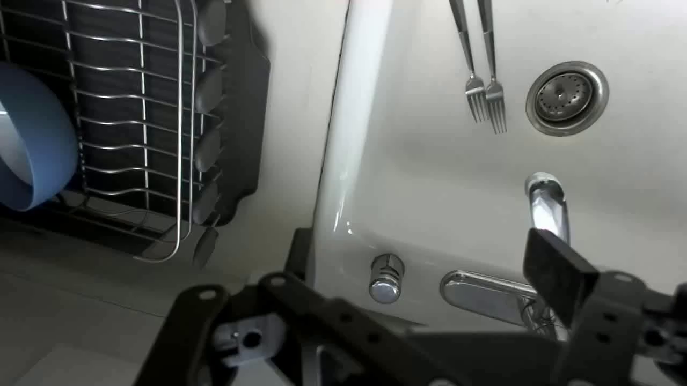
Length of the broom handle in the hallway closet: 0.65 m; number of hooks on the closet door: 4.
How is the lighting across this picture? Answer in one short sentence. The lighting is uneven, with the right side brighter and the left and lower parts in shadow.
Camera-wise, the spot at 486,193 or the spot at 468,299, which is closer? The spot at 468,299.
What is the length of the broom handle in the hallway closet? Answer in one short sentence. The broom handle is 0.65 m long.
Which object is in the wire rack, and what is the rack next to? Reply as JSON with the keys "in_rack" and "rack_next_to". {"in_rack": "blue bowl", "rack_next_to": "sink"}
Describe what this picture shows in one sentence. A view from above shows a white sink with two forks, a drain and a faucet, beside a wire dish rack holding a blue bowl, with dark gripper parts along the bottom edge.
